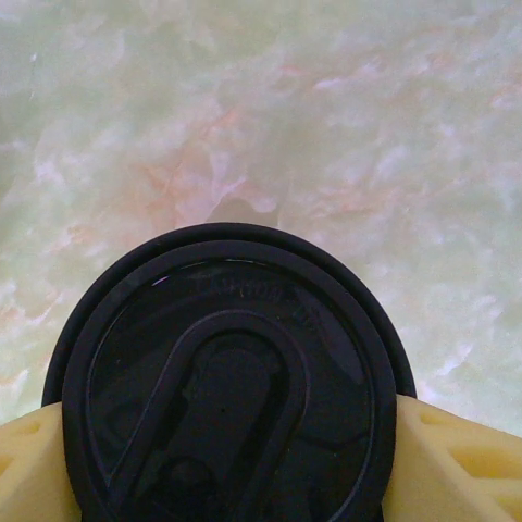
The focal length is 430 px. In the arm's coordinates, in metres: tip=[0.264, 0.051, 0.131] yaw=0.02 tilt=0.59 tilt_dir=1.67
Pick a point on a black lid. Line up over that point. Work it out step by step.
Black lid: at (226, 374)
Going straight down, the gripper lands at: (229, 427)
Gap right in the picture ≈ 0.000 m
Gap up in the picture ≈ 0.013 m
Picture right, in the arm's axes = (cos(yaw), sin(yaw)) = (cos(0.02), sin(0.02)) = (1.000, 0.020)
Picture up, in the arm's axes = (-sin(yaw), cos(yaw)) = (-0.020, 1.000)
Move = gap right × picture right + gap up × picture up = 0.000 × (1.000, 0.020) + 0.013 × (-0.020, 1.000) = (0.000, 0.013) m
New position = tip + move = (0.264, 0.051) + (0.000, 0.013) = (0.264, 0.064) m
Length of the move = √(0.000² + 0.013²) = 0.013 m
Lined up before the move (within 0.02 m)? 0.013 < 0.02, so yes
